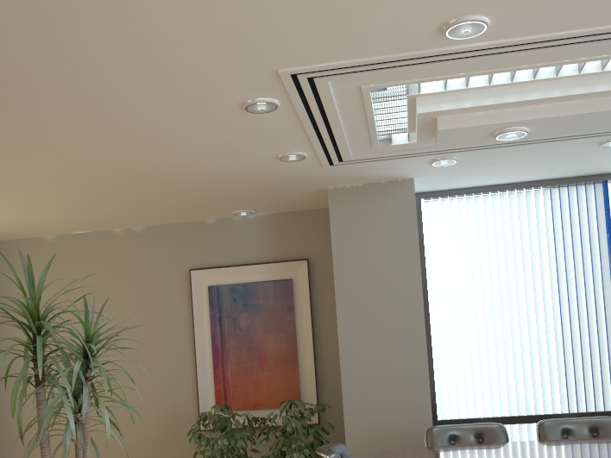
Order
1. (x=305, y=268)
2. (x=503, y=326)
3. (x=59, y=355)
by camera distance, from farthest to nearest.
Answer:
(x=305, y=268) > (x=503, y=326) > (x=59, y=355)

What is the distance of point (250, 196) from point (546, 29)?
12.2 feet

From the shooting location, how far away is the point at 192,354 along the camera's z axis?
806 centimetres

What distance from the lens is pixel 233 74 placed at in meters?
4.32

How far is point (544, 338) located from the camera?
7.43 m

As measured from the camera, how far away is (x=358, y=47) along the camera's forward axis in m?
4.09

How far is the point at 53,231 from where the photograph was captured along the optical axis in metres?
8.27

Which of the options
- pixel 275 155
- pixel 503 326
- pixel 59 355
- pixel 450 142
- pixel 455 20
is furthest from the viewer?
pixel 503 326

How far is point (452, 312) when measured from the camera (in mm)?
7581

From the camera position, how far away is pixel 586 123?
5.12 meters

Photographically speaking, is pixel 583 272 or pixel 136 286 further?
pixel 136 286

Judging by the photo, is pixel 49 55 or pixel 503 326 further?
pixel 503 326

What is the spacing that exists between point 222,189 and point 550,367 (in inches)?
141

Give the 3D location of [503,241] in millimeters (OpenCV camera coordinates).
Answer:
(1951, 135, 7616)

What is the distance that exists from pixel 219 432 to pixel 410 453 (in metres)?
3.19

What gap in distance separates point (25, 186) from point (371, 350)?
3305 millimetres

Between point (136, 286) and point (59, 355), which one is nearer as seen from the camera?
point (59, 355)

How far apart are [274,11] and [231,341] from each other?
491 cm

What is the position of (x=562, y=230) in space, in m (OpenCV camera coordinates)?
(2.52, 0.03, 7.61)

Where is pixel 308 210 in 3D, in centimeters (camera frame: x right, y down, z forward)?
(3, -19, 813)

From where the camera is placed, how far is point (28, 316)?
3342mm

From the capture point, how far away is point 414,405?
266 inches

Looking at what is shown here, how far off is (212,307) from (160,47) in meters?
4.51
